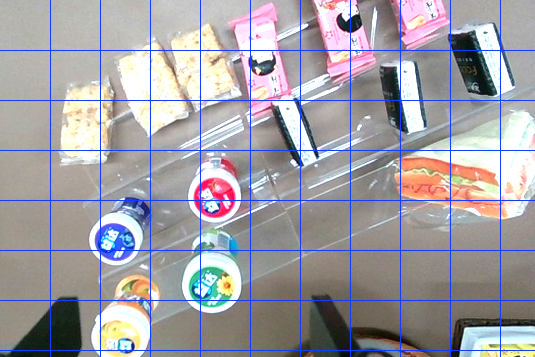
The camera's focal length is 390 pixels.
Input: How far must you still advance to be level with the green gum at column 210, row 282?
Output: 20.5 centimetres
